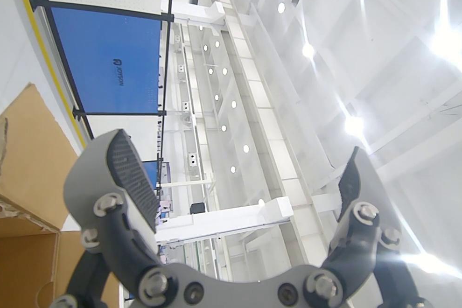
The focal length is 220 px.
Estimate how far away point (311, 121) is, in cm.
521.7
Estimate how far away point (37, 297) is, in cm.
35.0
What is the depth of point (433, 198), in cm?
324.7
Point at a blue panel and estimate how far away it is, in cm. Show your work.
Position in the image: (109, 71)
Edges: (65, 60), (158, 64)
Apparent size = sqrt((158 - 65)^2 + (64 - 60)^2) = 93 px
Actual size ≈ 91.6 cm
Depth = focal length * actual size / apparent size = 220 * 91.6 / 93 = 216.7 cm
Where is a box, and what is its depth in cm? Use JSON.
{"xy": [5, 263], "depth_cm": 36.2}
